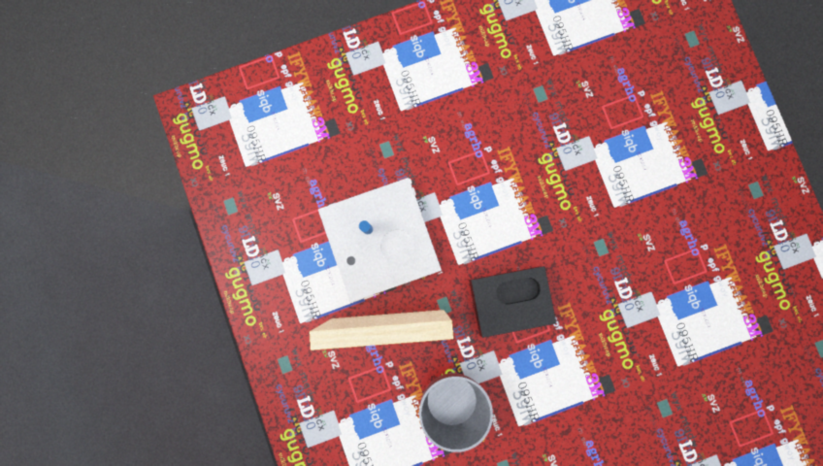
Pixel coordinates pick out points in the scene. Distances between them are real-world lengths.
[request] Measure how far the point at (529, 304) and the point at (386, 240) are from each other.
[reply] 0.22m
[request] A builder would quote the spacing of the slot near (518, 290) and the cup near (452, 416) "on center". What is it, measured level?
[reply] 0.19m
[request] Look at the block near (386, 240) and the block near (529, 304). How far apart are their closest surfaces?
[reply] 0.04m
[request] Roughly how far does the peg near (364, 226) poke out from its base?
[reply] 0.05m
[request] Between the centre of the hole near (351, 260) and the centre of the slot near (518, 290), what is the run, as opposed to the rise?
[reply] 0.24m
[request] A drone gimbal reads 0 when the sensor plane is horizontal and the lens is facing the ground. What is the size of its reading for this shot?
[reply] 4 deg
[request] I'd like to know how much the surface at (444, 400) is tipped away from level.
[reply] 0 deg
